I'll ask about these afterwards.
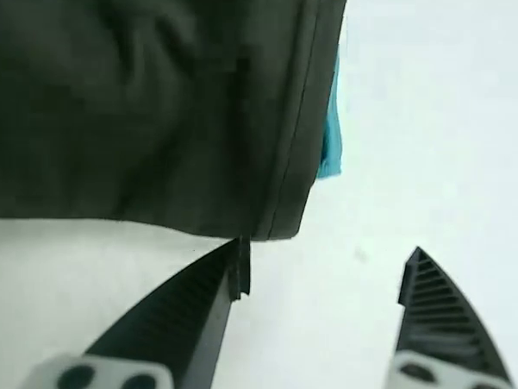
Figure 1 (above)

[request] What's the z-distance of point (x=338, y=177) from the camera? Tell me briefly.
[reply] That's 201 mm.
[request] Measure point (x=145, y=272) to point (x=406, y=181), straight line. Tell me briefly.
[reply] Close to 144 mm.
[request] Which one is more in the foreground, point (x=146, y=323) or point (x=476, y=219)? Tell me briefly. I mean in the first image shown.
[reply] I'd say point (x=146, y=323).
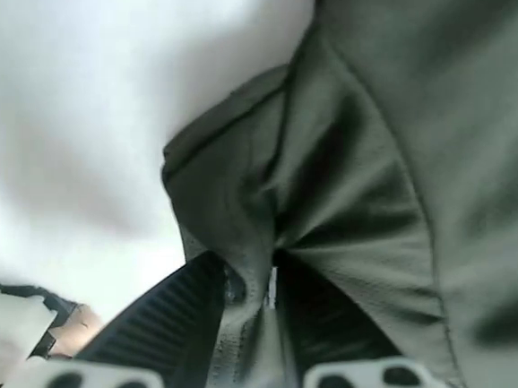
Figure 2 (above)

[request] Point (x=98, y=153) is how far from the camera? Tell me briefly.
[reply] It's roughly 106 mm from the lens.
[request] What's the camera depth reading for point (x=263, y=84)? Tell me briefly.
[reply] I'd estimate 88 mm.
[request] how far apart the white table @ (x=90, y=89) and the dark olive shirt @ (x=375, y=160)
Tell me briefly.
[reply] Approximately 71 mm.
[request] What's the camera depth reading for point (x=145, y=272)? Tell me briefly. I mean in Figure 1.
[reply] It's about 202 mm away.
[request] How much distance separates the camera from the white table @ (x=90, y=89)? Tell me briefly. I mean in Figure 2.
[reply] It's 97 mm away.
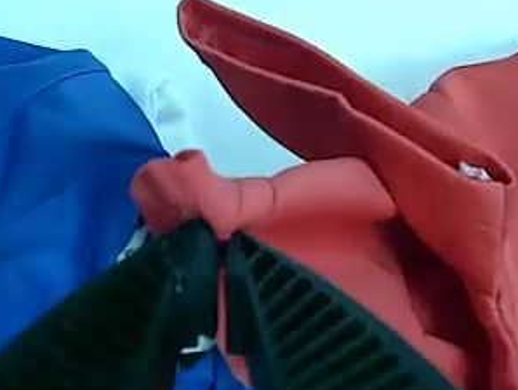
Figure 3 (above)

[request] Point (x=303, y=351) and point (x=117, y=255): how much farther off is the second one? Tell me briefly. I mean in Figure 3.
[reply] It's 185 mm deeper.
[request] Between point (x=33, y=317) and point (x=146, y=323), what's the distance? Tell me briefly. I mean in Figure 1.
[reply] That's roughly 148 mm.
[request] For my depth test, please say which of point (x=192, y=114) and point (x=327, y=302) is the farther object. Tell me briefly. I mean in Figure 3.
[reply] The more distant is point (x=192, y=114).
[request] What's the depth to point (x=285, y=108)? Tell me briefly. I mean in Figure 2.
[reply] Roughly 91 mm from the viewpoint.
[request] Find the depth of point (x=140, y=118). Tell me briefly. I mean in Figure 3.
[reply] Around 307 mm.
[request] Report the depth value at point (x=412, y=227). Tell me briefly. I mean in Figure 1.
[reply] 206 mm from the camera.
